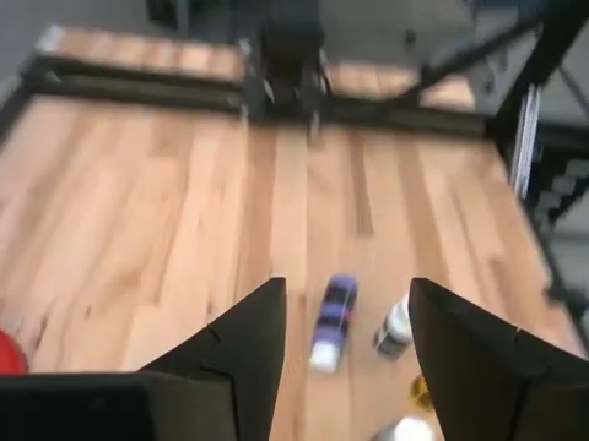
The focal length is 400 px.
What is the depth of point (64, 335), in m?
0.38
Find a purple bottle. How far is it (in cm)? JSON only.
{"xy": [334, 321], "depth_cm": 39.5}
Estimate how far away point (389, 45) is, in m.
2.37
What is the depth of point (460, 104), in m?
0.70
